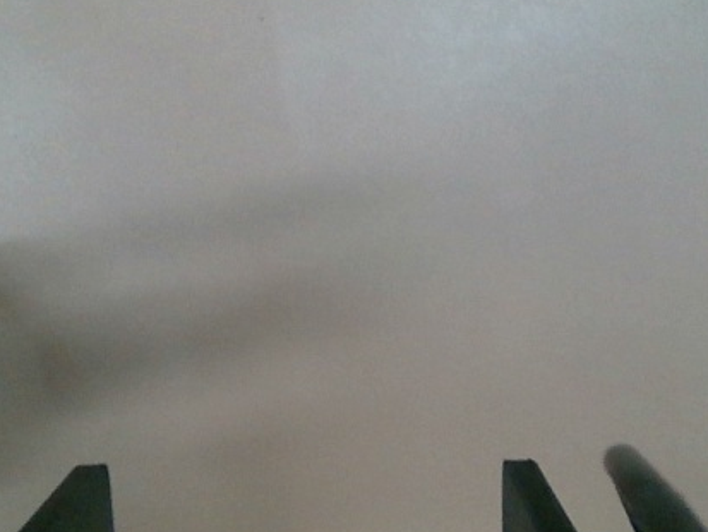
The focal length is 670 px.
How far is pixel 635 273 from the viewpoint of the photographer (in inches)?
23.36

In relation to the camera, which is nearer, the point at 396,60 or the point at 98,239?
the point at 396,60

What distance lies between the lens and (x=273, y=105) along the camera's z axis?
1.869 feet

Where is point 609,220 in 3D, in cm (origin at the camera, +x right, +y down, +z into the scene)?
(22.5, -4.0, 58.2)

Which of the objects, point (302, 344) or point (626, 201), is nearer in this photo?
point (626, 201)

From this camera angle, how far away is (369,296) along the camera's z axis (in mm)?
610

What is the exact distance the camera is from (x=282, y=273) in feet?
2.00

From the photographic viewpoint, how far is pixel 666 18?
53.7 centimetres

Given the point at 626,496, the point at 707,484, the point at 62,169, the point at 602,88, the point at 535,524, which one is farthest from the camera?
the point at 707,484

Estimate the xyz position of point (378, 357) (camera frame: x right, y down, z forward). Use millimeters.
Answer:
(22, 85, 625)

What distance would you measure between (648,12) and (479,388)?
36.0cm

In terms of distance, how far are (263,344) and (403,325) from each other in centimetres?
13.2

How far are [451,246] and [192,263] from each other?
236mm

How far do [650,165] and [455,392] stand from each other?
26.8cm

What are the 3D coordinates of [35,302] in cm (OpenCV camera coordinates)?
(-30.1, 3.5, 62.6)

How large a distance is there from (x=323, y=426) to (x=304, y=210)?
0.689ft

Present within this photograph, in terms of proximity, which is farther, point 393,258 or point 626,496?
point 393,258

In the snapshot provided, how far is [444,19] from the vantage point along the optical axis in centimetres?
54.5

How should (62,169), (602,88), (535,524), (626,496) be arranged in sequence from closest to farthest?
(535,524) < (626,496) < (602,88) < (62,169)

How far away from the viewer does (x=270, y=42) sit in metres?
0.56

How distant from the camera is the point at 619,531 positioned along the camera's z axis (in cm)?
65.9

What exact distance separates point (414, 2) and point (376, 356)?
0.32 metres

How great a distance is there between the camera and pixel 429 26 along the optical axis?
0.55m
